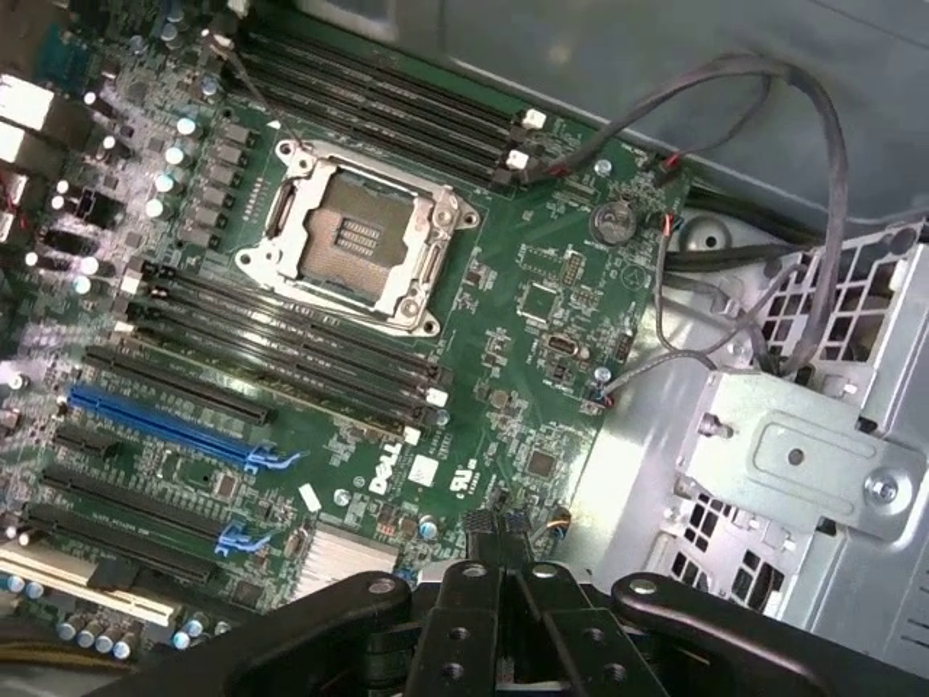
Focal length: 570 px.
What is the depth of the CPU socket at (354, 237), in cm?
27.1
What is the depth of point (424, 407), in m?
0.271
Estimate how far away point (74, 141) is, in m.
0.264
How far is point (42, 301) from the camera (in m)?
0.273
